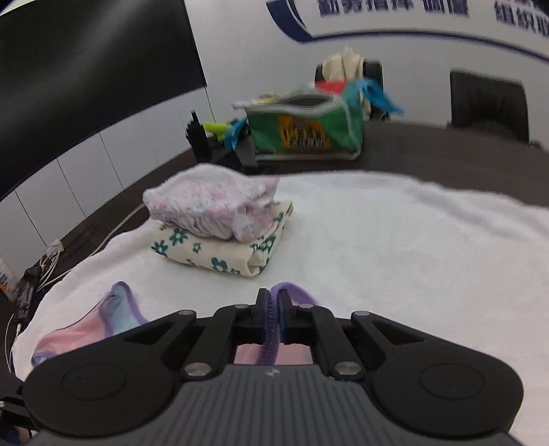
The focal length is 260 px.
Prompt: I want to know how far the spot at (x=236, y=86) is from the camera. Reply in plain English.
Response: The spot at (x=236, y=86) lies at roughly 253.6 cm from the camera.

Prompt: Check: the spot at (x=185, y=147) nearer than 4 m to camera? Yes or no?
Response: yes

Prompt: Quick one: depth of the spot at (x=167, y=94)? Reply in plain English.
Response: From the viewpoint of this photo, the spot at (x=167, y=94) is 194.9 cm away.

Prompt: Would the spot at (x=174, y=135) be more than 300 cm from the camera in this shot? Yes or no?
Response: no

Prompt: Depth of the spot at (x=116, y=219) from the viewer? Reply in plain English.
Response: From the viewpoint of this photo, the spot at (x=116, y=219) is 58.3 cm away.

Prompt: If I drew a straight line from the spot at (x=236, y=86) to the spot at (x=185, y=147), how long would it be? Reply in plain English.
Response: Between the spot at (x=236, y=86) and the spot at (x=185, y=147), the distance is 97.2 cm.

